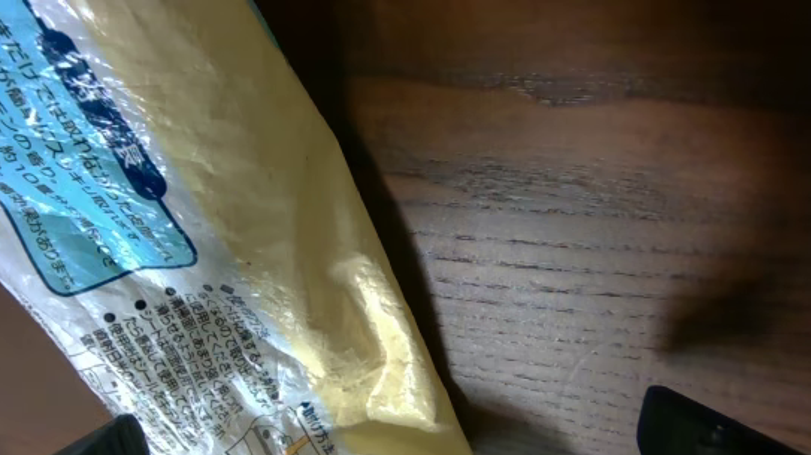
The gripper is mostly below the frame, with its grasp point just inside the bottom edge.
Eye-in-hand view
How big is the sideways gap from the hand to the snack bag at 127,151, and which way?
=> 3.9cm to the left
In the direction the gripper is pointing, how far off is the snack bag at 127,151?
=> 0.5cm
